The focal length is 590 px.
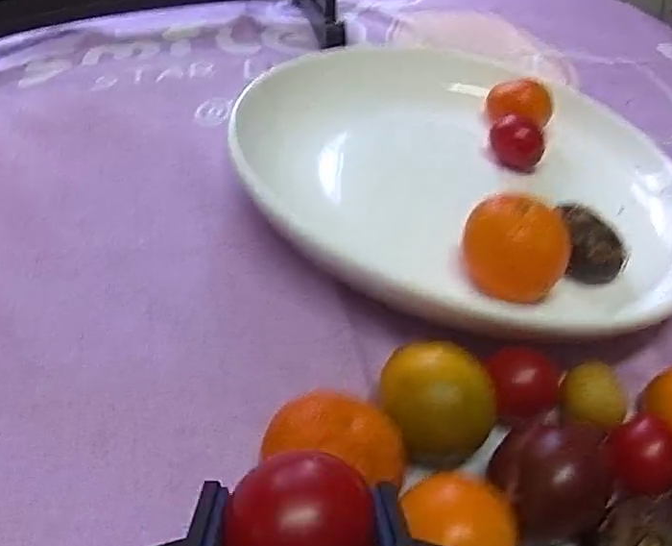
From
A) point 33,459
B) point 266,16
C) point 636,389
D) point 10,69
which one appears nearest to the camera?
point 33,459

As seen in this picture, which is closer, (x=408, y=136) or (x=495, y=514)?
(x=495, y=514)

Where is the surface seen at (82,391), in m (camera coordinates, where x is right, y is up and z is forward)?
(-0.094, -0.042, 0.201)

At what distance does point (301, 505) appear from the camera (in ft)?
0.322

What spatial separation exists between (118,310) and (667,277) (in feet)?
0.824

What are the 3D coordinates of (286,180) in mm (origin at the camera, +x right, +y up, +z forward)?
(-24, 46, 287)

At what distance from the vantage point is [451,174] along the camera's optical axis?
12.40 inches

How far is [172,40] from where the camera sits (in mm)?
438

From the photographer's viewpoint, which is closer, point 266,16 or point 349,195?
point 349,195

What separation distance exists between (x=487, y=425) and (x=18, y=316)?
7.52 inches

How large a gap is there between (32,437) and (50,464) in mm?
14

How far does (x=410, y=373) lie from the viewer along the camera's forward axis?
184 millimetres

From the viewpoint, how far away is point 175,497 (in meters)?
0.175

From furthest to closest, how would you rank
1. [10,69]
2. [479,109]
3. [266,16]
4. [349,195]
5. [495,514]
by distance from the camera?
[266,16], [10,69], [479,109], [349,195], [495,514]

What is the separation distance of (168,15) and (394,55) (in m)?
0.235

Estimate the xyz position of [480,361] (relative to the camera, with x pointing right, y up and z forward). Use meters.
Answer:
(0.057, -0.034, 0.226)

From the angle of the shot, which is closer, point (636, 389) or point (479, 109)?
point (636, 389)

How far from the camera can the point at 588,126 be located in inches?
13.90

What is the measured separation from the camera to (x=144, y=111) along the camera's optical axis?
34.9 centimetres

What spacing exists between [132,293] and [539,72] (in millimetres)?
355

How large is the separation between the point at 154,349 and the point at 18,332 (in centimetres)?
6.1

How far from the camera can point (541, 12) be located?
21.43 inches

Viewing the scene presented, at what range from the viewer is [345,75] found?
355mm
